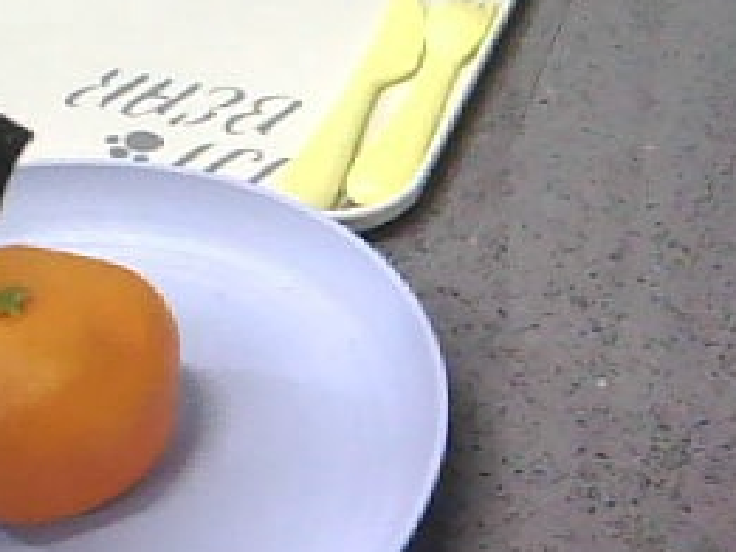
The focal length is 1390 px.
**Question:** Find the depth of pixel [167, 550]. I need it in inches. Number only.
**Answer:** 14.4

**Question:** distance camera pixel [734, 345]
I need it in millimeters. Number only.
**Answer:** 427

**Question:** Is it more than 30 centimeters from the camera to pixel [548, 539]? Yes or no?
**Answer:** yes

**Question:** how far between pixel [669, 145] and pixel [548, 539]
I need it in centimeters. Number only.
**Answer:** 20.1

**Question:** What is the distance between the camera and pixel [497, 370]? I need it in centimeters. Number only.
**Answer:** 42.1

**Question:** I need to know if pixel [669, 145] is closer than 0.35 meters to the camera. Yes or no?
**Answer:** no

